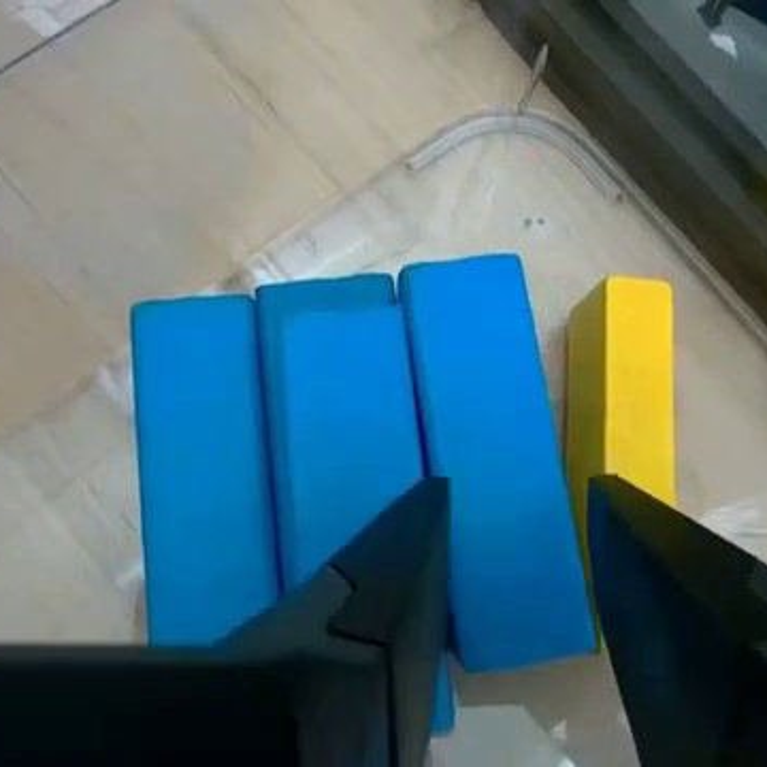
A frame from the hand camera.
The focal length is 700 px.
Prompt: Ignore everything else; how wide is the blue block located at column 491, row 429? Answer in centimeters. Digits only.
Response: 2.5

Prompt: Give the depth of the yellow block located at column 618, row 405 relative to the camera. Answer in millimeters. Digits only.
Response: 142

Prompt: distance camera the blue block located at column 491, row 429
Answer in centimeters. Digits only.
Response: 13.0

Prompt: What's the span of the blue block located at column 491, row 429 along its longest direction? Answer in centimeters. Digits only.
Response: 7.6

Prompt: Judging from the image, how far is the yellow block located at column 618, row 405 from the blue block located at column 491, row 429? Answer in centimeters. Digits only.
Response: 3.0

